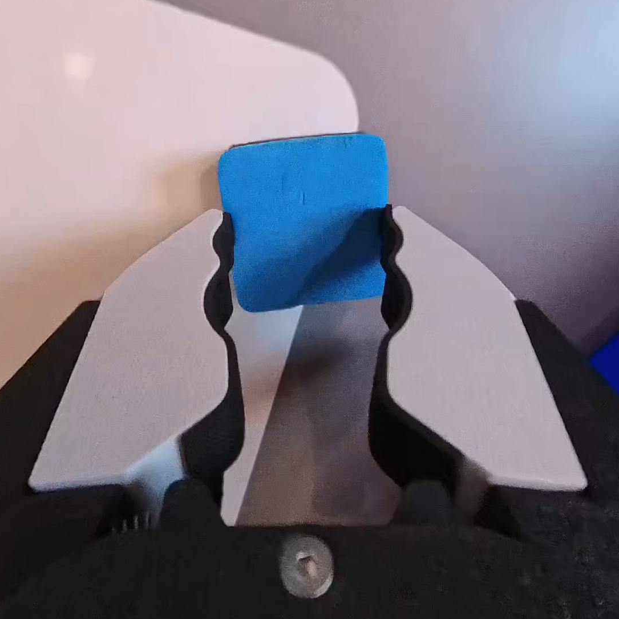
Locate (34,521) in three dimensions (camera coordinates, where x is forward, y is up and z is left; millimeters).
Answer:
(62, -25, 34)

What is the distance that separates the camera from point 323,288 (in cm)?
14.2

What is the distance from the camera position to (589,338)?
0.189 metres

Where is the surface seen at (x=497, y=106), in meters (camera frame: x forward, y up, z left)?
(0.148, 0.071, -0.064)

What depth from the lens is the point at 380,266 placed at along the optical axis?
141mm

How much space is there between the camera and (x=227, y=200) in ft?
0.425

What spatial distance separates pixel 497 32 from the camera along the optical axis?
0.452ft

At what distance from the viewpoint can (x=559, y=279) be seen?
0.582ft

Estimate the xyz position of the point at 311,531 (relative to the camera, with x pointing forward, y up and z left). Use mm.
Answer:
(57, -24, 0)

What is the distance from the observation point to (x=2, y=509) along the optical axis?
63mm

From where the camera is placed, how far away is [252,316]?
0.170 meters

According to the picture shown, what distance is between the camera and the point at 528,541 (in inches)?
2.36
